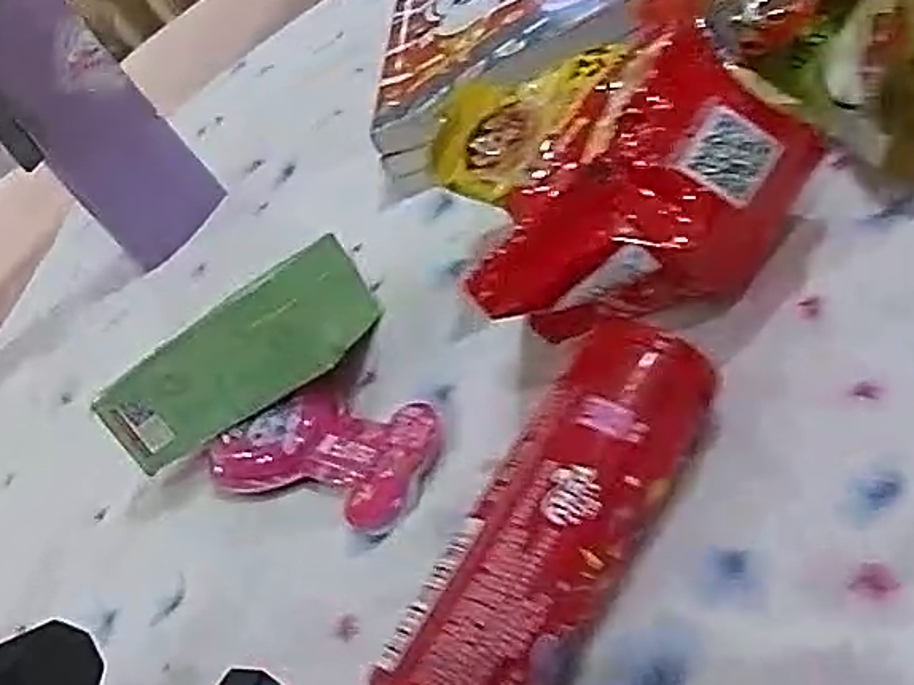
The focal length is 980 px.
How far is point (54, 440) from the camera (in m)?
0.399
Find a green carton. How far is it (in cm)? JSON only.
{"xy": [241, 359], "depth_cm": 27.3}
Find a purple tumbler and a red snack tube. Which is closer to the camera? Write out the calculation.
Purple tumbler: at (66, 96), depth ≈ 40.2 cm
Red snack tube: at (551, 526), depth ≈ 17.8 cm
Compare the depths: 17.8 < 40.2
Closer to the camera: red snack tube
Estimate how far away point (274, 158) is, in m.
0.472
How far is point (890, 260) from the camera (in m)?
0.209
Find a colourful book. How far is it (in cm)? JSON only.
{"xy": [527, 0], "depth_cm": 35.1}
